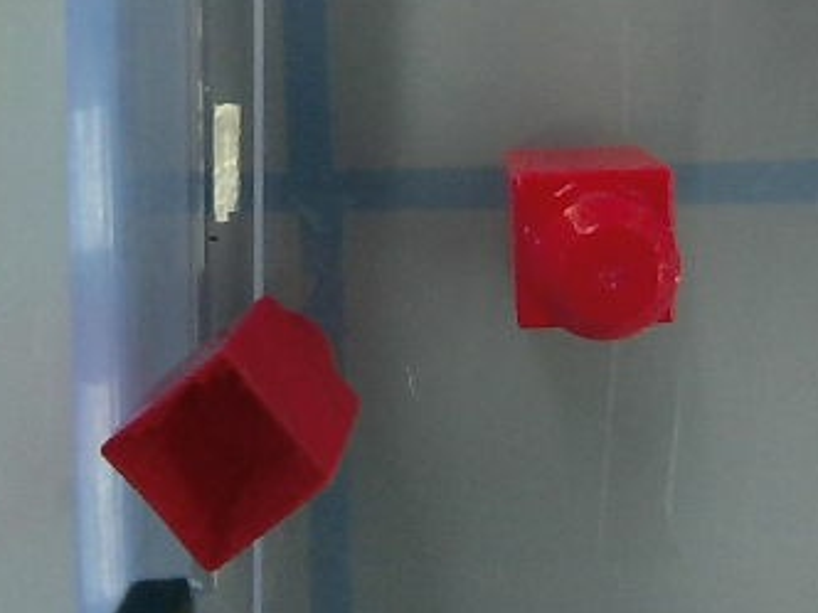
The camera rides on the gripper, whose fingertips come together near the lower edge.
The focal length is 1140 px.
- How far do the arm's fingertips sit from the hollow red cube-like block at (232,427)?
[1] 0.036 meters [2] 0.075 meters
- 2
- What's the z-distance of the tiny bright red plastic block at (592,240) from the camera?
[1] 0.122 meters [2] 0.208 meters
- 2
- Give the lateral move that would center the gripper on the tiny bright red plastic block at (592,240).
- Right by 0.014 meters.
